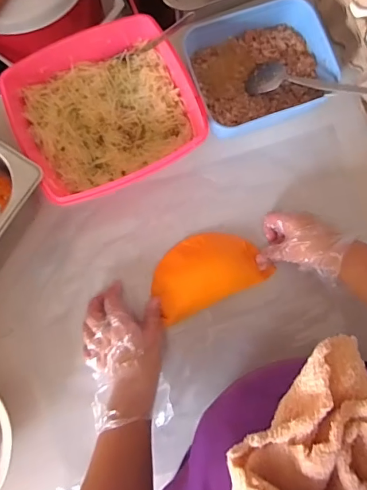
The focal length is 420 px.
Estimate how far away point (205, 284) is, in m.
0.567
